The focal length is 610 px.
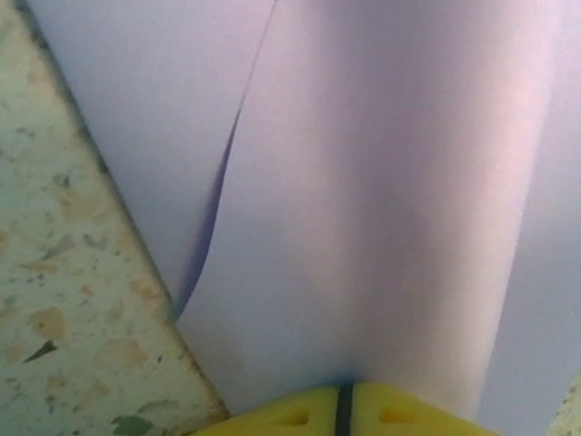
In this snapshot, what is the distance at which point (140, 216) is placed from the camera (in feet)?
0.216

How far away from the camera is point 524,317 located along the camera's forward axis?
0.111m

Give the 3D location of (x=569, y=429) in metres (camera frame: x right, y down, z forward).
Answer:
(0.067, 0.051, 0.143)

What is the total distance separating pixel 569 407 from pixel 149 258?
114mm

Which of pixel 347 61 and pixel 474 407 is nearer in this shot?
pixel 347 61

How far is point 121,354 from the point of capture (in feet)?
0.234

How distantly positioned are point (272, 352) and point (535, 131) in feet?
0.179

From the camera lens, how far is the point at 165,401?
0.252 ft

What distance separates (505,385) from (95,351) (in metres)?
0.079

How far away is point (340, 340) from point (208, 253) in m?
0.025

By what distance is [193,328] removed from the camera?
0.244ft

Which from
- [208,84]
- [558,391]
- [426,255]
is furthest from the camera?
[558,391]

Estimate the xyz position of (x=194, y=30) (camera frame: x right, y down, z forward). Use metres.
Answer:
(-0.010, -0.019, 0.061)

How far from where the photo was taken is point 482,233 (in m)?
0.092

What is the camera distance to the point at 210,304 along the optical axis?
0.074 m

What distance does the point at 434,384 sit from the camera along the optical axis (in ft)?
0.311

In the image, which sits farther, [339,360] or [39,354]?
[339,360]

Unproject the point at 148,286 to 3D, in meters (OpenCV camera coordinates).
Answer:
(-0.016, 0.008, 0.070)

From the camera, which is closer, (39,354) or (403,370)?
(39,354)

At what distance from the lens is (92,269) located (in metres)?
0.066

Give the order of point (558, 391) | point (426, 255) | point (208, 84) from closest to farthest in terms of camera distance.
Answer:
1. point (208, 84)
2. point (426, 255)
3. point (558, 391)

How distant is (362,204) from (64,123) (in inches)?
1.47
